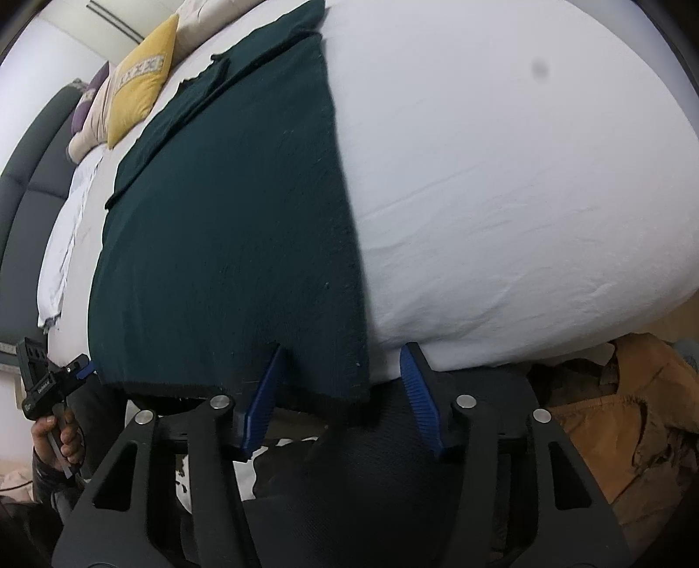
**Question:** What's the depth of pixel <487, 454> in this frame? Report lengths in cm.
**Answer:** approx. 5.4 centimetres

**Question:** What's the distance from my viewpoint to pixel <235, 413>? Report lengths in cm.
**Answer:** approx. 7.5 centimetres

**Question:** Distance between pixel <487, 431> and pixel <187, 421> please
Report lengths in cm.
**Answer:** approx. 9.3 centimetres

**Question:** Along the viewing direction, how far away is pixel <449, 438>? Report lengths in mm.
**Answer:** approx. 66 millimetres

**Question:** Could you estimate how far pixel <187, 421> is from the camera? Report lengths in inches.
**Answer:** approx. 2.7 inches

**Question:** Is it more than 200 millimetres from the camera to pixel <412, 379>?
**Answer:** no

